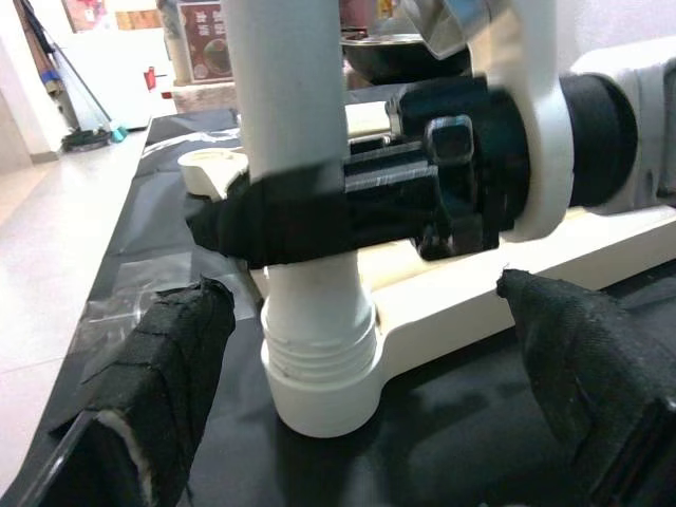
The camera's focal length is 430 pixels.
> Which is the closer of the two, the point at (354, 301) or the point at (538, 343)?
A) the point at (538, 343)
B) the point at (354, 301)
A) the point at (538, 343)
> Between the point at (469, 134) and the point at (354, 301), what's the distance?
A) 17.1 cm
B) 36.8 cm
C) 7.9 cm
C) 7.9 cm
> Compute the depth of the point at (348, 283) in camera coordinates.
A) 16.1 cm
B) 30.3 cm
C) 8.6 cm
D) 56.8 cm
A) 16.1 cm
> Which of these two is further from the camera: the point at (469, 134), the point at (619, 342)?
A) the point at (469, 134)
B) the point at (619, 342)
A) the point at (469, 134)
